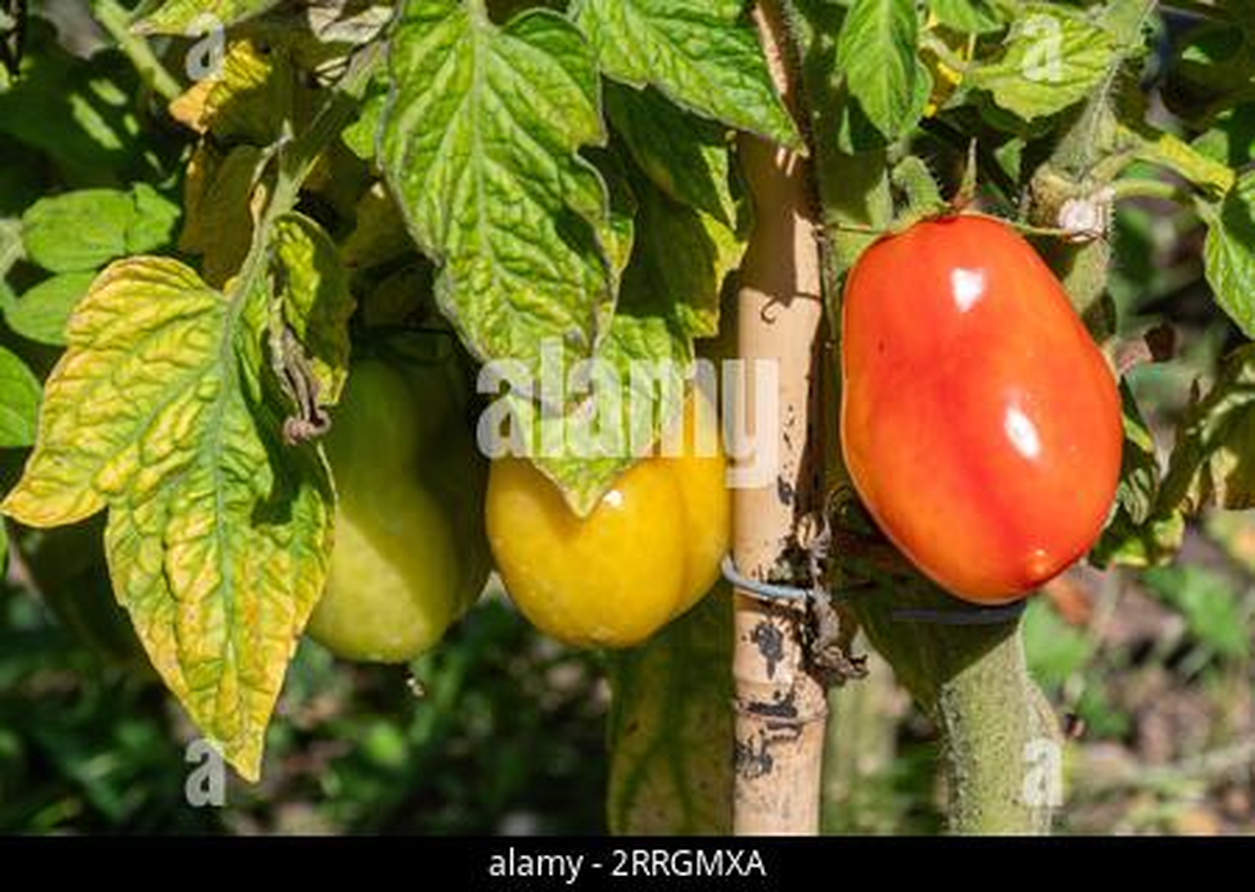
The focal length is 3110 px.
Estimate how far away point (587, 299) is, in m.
0.560
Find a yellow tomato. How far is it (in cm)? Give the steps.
Position in the image: (614, 542)
Edges: (506, 581), (729, 500)
Size in the image = √((729 - 506)² + (581 - 500)²) = 237 px
Real size ≈ 4.7 cm
Depth = focal length × real size / size in the image = 3110 × 4.7 / 237 = 61.7 cm
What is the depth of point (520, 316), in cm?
56.0
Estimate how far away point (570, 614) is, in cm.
62.2
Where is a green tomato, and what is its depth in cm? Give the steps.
Position in the image: (402, 511)
Edges: (389, 662), (414, 360)
Size in the image = √((414 - 389)² + (662 - 360)²) = 303 px
Real size ≈ 6.2 cm
Depth = focal length × real size / size in the image = 3110 × 6.2 / 303 = 63.6 cm
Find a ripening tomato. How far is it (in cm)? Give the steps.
Position in the image: (977, 408)
Edges: (927, 221), (1024, 592)
Size in the image = √((1024 - 927)² + (592 - 221)²) = 383 px
Real size ≈ 7.1 cm
Depth = focal length × real size / size in the image = 3110 × 7.1 / 383 = 57.7 cm
